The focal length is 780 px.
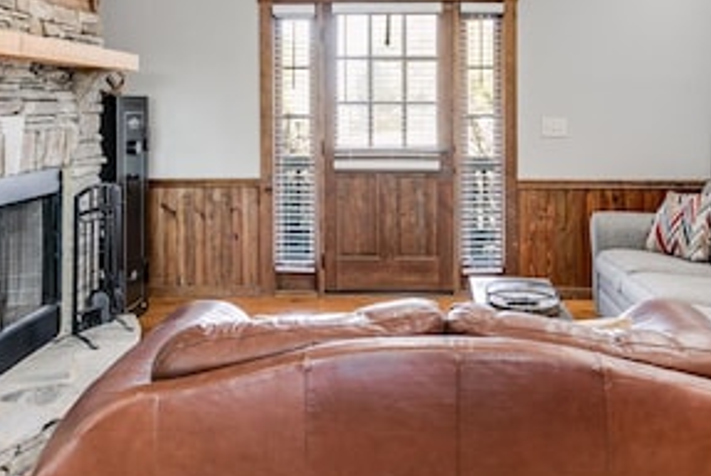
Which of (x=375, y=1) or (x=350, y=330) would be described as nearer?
(x=350, y=330)

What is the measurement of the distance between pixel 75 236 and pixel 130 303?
1.00m

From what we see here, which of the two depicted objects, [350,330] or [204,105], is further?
[204,105]

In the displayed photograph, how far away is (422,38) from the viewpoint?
5.16 meters

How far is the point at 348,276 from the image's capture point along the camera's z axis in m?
5.45

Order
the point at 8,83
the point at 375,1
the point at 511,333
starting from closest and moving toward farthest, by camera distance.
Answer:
the point at 511,333 → the point at 8,83 → the point at 375,1

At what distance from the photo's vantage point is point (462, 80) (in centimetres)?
519

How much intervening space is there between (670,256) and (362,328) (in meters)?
3.10

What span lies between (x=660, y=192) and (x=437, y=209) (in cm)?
152

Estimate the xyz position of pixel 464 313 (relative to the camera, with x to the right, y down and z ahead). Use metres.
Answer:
(0.24, 0.16, 1.74)

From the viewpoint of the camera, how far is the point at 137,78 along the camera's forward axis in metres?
5.29

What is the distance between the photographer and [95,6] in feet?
13.8

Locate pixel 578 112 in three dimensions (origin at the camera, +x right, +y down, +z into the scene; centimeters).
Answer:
(153, -86, 520)

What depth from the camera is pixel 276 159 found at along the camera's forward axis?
5.34m

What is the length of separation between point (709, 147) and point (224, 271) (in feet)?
11.2

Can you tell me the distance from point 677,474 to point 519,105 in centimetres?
393

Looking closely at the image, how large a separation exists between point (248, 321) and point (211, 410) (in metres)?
0.34

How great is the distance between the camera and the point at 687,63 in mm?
5109

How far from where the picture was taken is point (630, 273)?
12.8 feet

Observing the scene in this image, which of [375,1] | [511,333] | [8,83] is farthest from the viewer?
[375,1]

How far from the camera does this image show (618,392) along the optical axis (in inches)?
60.0

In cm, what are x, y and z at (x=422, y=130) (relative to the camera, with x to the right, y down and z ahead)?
(46, -75, 527)

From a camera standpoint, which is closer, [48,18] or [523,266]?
[48,18]
